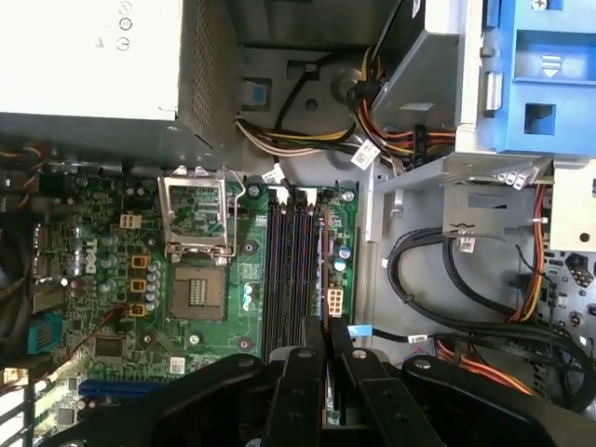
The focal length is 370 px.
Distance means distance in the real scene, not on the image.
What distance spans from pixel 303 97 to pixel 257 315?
0.173m

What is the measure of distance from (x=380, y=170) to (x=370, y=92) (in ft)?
0.247

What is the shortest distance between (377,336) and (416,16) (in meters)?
0.229

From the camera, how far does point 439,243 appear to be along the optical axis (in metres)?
0.296

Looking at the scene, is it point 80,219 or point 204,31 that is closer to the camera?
point 204,31

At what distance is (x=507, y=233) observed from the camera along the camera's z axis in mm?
239

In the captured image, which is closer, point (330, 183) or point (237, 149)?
point (237, 149)

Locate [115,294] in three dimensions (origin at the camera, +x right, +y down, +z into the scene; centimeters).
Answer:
(-14.1, 5.1, 28.0)

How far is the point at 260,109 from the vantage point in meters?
0.287

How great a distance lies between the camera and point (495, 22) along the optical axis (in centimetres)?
13.2

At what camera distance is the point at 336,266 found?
0.895 ft

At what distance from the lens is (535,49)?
0.428 ft

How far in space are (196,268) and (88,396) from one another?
127 millimetres

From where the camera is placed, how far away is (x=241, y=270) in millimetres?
281

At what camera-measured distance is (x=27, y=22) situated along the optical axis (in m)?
0.137

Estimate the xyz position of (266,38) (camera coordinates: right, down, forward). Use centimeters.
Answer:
(-2.4, -14.2, 27.5)

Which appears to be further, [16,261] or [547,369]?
[547,369]

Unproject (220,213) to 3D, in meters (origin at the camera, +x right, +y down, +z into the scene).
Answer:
(-0.056, -0.010, 0.263)

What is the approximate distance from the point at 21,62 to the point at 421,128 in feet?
0.738

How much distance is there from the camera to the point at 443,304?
299 millimetres

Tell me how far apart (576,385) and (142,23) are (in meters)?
0.317

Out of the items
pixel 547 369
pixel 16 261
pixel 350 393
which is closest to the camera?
pixel 350 393

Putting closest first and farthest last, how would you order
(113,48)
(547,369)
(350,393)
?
(350,393) < (113,48) < (547,369)
